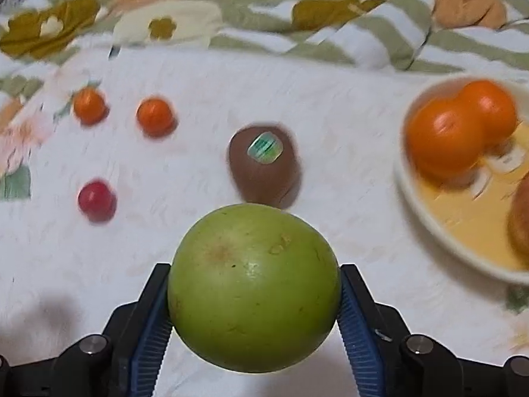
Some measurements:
With scissors working up from the picture's bottom, which of the small red fruit seen at (95, 201) or the green fruit seen at (253, 290) do they reach first?
a. the small red fruit
b. the green fruit
b
Which sideways nudge to the green fruit seen at (253, 290) is the risky one with the small red fruit seen at (95, 201) nearby, left or right from the camera's view?
a. left
b. right
a
If the picture were gradually cropped from its left side, which of the green fruit seen at (253, 290) or the small red fruit seen at (95, 201) would survive longer?
a. the green fruit
b. the small red fruit
a
